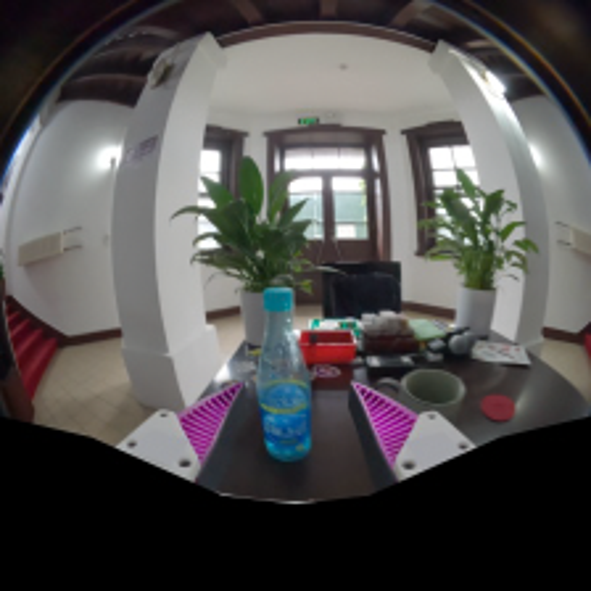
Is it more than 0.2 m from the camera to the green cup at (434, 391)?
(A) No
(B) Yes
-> B
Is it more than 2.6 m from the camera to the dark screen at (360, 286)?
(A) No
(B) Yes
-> A
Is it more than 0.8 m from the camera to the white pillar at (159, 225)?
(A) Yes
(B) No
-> A
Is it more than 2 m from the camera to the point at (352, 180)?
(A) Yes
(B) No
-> A
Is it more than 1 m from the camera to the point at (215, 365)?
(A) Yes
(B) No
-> A
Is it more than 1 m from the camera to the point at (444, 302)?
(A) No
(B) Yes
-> B
